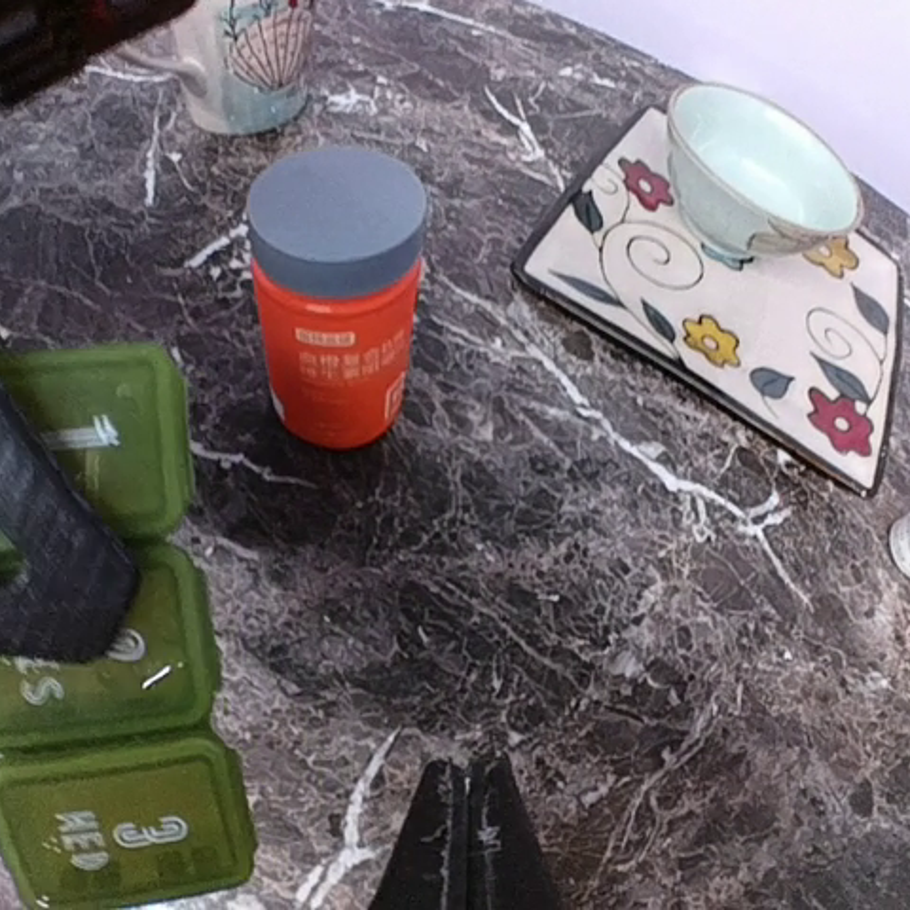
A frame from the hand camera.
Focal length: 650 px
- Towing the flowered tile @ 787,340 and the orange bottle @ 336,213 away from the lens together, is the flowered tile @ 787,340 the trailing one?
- no
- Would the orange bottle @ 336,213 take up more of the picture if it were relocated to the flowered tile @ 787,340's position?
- no
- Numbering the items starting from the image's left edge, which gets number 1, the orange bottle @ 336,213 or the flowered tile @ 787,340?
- the orange bottle
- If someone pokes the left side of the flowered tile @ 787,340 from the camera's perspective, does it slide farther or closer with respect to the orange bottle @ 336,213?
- farther
